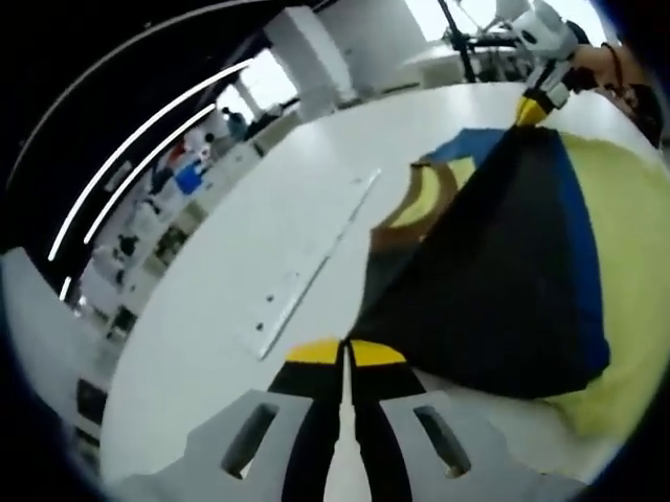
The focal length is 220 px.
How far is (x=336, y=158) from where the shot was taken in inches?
15.92

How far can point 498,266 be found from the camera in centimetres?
12.2

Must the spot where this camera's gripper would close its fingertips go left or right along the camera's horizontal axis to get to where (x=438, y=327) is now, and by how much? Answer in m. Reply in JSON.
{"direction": "right", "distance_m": 0.059}

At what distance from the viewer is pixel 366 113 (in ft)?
1.813

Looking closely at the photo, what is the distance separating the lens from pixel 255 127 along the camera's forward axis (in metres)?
2.160

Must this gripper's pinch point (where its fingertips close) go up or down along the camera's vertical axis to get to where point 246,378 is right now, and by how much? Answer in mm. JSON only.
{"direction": "down", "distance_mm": 78}

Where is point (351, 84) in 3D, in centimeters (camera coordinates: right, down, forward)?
(13.7, -287.7, 321.2)

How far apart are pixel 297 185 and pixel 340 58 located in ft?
14.586

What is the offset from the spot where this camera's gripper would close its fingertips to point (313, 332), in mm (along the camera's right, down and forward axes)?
(-23, 23, 55)

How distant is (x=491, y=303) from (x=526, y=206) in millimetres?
100

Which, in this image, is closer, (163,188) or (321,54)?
(163,188)

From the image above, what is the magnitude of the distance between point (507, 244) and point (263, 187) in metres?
0.511

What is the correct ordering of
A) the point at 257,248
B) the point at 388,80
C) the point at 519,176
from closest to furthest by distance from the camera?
1. the point at 519,176
2. the point at 257,248
3. the point at 388,80

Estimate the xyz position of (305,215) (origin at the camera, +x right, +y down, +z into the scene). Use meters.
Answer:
(-0.055, -0.042, 0.313)

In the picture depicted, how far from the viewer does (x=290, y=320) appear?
0.199 metres

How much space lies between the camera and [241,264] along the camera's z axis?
313mm

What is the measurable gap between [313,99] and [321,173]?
2.239 metres

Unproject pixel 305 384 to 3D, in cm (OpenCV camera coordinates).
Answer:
(-1.4, 5.1, 6.9)

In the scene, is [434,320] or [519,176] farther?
[519,176]

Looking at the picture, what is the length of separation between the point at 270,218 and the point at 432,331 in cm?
32.2

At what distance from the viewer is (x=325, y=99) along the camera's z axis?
2129mm

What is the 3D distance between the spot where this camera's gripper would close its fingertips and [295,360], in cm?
4.3

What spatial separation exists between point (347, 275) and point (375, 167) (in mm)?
184

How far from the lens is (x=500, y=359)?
0.083 meters

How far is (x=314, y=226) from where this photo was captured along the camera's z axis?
283mm

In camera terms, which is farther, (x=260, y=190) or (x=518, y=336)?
(x=260, y=190)

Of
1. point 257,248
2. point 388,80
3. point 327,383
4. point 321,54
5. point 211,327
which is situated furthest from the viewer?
point 388,80
